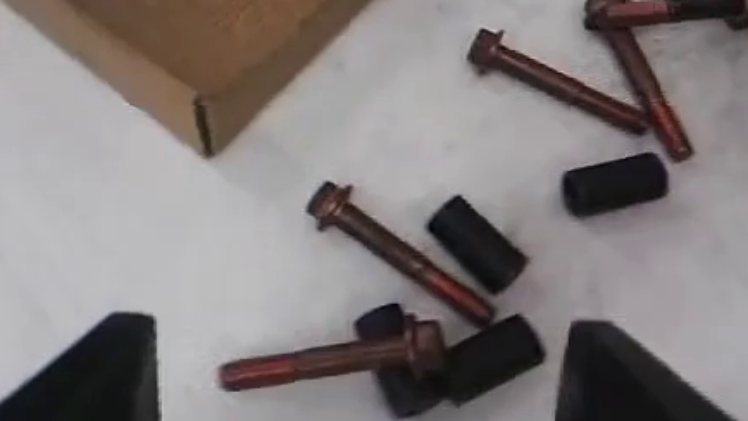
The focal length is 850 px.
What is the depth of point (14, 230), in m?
0.29
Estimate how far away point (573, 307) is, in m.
0.29
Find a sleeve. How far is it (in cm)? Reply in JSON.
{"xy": [612, 187], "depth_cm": 29.8}
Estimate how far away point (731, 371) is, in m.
0.28
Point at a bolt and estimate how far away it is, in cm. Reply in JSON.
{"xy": [393, 249], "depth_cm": 28.9}
